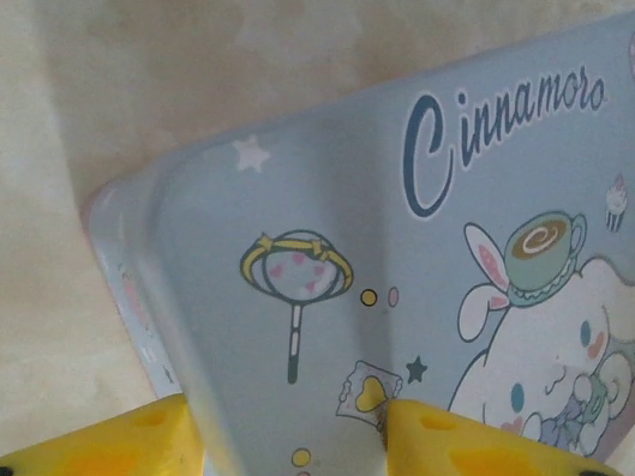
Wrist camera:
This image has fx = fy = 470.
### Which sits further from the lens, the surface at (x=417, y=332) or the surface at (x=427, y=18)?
The surface at (x=427, y=18).

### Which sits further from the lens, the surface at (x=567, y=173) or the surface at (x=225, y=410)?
The surface at (x=567, y=173).

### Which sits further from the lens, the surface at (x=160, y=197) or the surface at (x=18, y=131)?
The surface at (x=18, y=131).

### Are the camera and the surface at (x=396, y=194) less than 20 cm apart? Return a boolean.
True

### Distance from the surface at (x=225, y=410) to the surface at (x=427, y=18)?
18.4 cm.

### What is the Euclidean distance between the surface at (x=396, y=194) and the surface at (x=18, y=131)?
9.7 cm.

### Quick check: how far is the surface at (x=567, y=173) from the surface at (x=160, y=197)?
10.2 cm.

